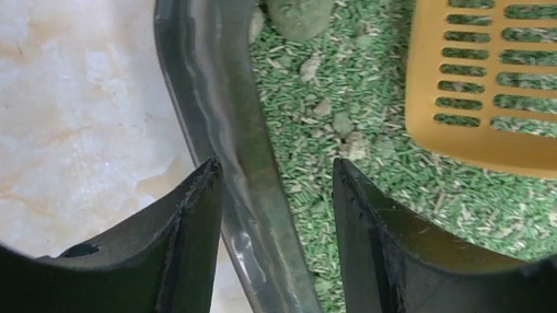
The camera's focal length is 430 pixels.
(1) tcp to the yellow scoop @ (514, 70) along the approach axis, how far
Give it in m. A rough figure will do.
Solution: 0.09 m from the fingertips.
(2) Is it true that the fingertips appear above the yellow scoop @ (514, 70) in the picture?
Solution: No.
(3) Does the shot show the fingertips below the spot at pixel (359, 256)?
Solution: No.
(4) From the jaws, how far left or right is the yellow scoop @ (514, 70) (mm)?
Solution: That's 129 mm right.
